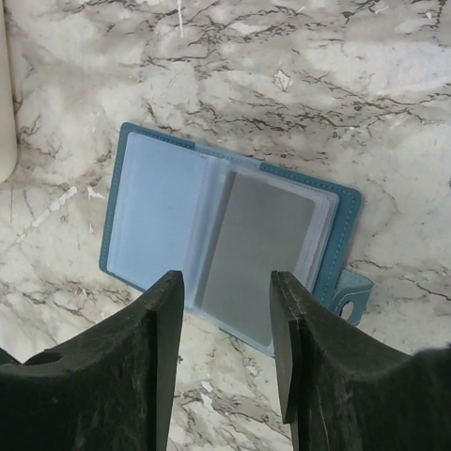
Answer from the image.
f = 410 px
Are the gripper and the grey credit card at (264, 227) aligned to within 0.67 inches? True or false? false
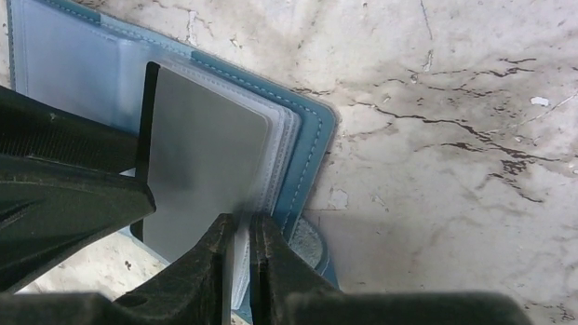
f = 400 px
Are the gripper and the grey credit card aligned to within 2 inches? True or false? true
